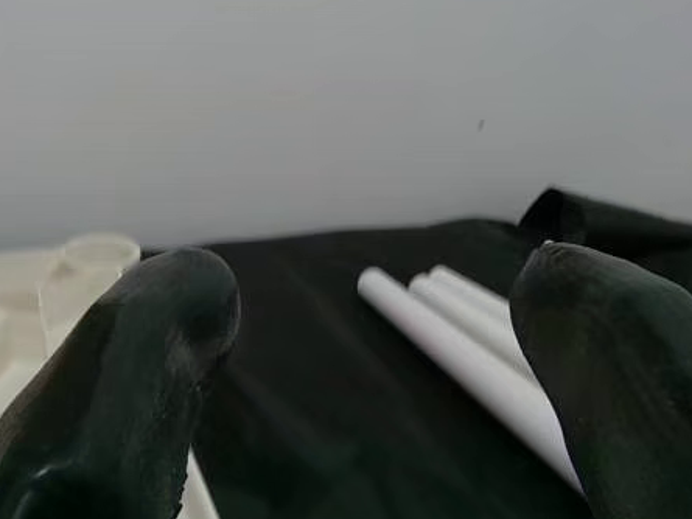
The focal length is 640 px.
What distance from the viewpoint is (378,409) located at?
0.38 meters

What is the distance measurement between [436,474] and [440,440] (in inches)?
1.16

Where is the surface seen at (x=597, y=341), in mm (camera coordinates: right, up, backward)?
(30, -10, -77)

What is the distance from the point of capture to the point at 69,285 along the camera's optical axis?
0.41 m

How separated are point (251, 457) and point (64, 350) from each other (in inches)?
11.01

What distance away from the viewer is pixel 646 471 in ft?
0.22

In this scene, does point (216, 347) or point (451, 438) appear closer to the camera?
point (216, 347)

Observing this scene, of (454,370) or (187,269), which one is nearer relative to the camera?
(187,269)

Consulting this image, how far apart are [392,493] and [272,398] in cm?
9.5

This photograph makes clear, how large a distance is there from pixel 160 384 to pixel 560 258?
0.06m

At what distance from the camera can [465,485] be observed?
1.080ft

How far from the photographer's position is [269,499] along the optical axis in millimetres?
303

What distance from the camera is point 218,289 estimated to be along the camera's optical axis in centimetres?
8.8

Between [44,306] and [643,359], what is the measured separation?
0.38 meters

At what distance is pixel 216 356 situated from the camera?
94mm

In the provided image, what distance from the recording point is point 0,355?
349 mm

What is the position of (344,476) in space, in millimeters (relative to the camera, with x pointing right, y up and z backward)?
(0, -110, -324)

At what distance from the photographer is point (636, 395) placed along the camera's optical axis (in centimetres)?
6.9

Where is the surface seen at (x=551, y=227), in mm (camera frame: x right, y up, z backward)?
(223, 35, -692)

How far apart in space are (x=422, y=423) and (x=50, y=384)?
329mm
